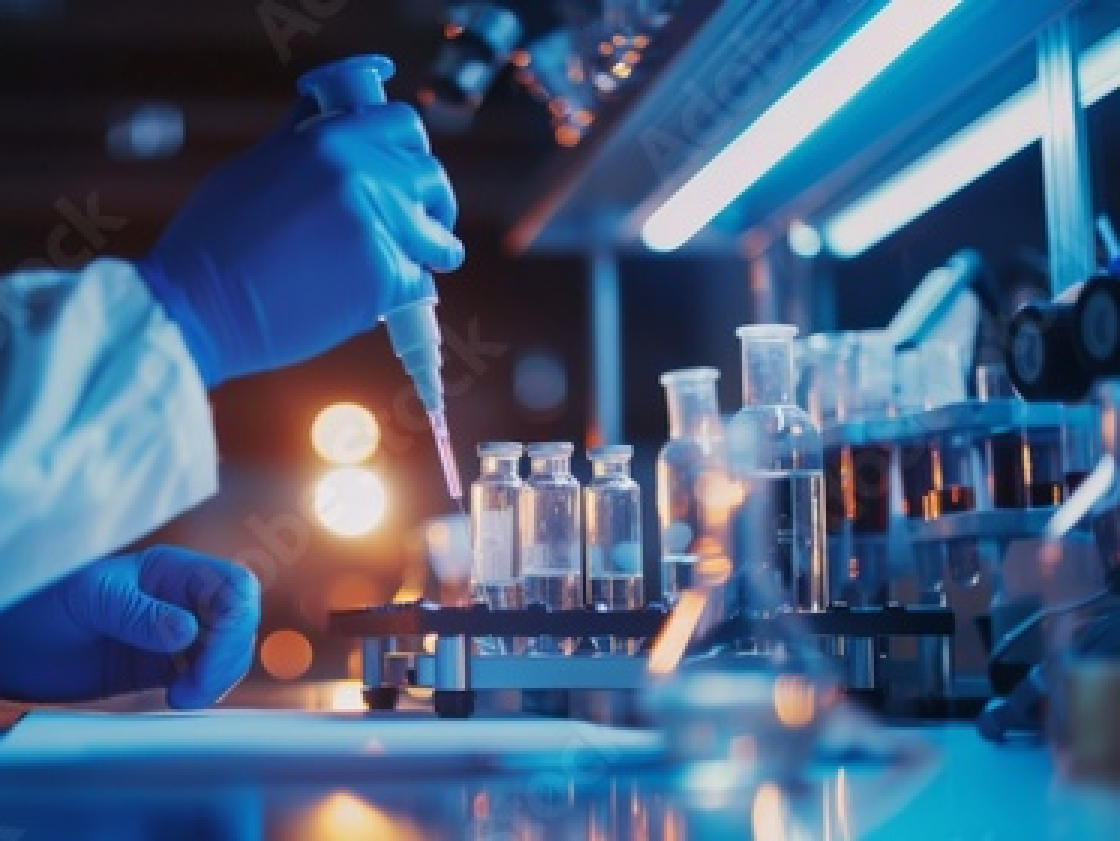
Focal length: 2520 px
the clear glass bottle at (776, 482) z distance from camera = 1.09m
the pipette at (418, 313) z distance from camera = 1.05m
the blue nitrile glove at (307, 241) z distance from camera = 1.00m
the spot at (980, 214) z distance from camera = 1.47m
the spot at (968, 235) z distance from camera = 1.49m
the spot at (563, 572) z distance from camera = 1.18m
